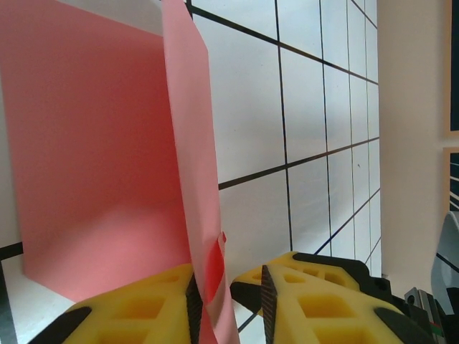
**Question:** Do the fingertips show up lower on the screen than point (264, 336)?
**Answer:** No.

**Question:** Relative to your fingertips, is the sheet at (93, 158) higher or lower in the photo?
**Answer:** Higher.

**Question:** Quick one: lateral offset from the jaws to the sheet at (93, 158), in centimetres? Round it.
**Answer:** Left 5 centimetres.

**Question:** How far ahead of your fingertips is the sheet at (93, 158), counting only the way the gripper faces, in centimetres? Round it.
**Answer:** Approx. 3 centimetres.

